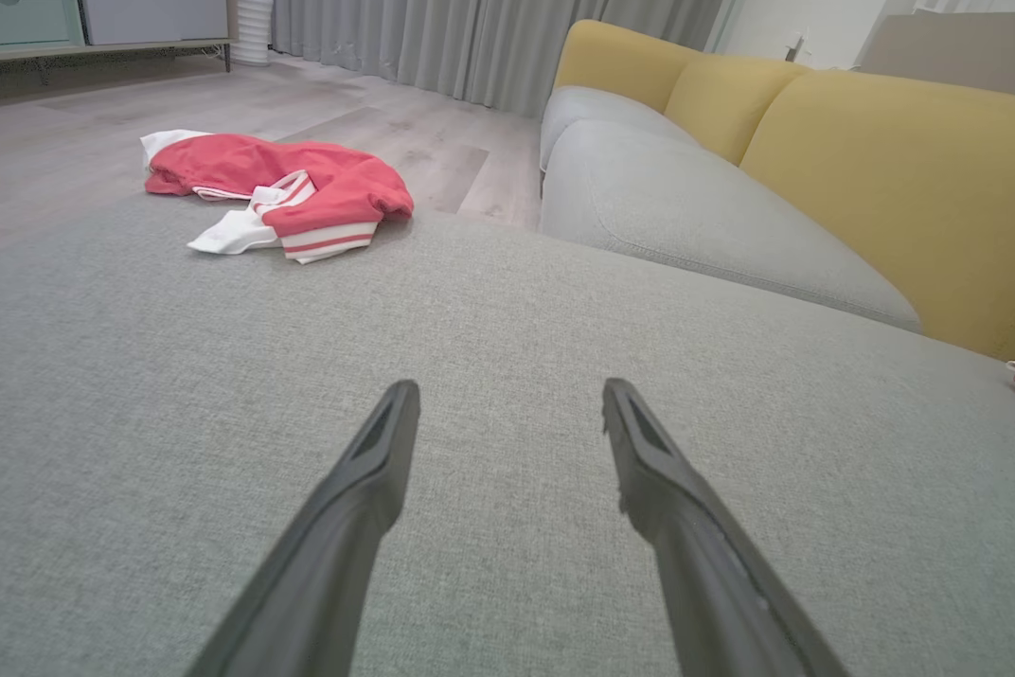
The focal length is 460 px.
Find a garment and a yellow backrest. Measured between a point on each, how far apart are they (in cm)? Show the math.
Garment: pixel (325, 190), depth ≈ 33.1 cm
Yellow backrest: pixel (952, 176), depth ≈ 74.8 cm
Gap in the image plane ≈ 90.3 cm
Depth gap = 74.8 - 33.1 = 41.7 cm
Distance = sqrt(gap in the image plane^2 + depth gap^2) = sqrt(90.3^2 + 41.7^2) = 99.5 cm
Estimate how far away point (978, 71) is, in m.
1.080
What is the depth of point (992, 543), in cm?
23.6
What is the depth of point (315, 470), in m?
0.188
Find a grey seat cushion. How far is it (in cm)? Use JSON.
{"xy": [649, 200], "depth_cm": 74.3}
